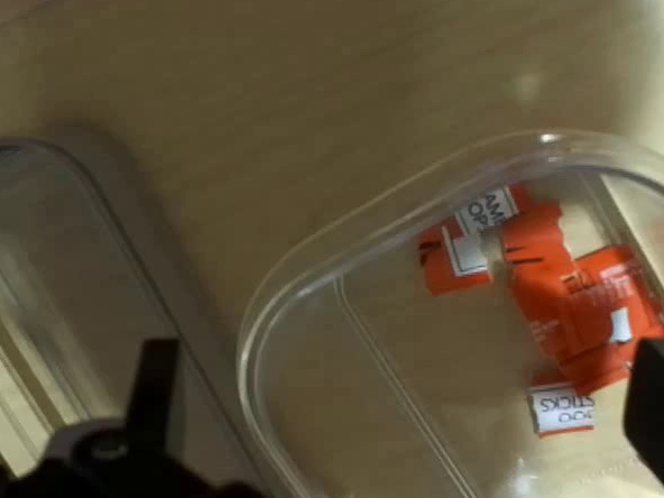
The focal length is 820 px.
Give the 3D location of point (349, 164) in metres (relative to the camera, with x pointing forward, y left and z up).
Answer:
(0.287, -0.005, 0.029)

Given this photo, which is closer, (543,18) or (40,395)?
(543,18)

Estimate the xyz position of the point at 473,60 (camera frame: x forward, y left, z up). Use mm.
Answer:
(272, -45, 60)

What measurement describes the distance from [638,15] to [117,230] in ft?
0.62

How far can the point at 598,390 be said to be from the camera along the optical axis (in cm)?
30.0

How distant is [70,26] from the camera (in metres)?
0.28

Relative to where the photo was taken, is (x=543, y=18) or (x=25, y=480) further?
(x=543, y=18)

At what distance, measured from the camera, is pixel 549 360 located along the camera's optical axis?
30.0 centimetres

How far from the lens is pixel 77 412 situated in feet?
1.08

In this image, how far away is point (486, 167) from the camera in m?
0.28

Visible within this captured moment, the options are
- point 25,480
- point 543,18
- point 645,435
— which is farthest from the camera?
point 543,18

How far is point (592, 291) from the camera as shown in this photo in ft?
0.94

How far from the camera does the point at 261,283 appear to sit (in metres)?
0.30

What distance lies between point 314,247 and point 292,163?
3.1 cm

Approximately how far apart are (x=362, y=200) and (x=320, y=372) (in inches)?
2.71

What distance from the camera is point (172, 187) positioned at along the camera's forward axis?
0.29m

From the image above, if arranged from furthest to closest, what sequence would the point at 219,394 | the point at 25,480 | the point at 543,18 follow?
the point at 219,394
the point at 543,18
the point at 25,480

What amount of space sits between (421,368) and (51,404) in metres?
0.15

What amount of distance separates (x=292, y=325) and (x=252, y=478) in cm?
7.1

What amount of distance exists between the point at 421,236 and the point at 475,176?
2.7 cm

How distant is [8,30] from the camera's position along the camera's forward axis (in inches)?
11.13

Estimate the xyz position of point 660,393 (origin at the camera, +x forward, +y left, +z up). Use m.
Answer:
(0.151, -0.058, -0.026)
